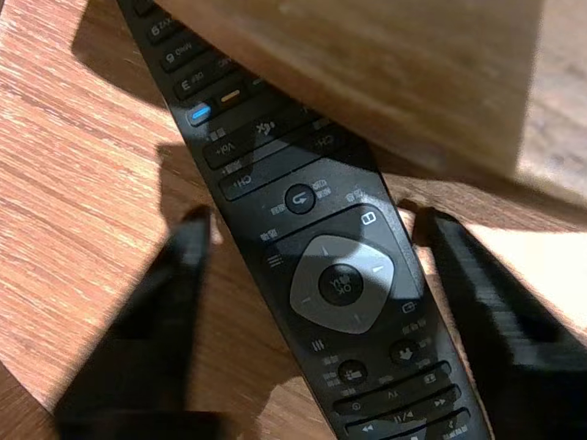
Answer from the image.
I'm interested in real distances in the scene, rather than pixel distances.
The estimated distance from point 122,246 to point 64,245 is 2.3 centimeters.
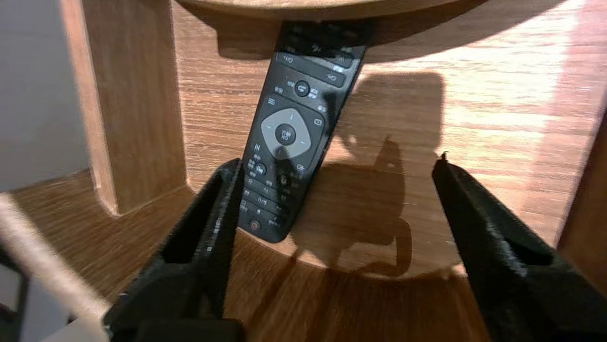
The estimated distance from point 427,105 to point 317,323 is 14.2 centimeters.
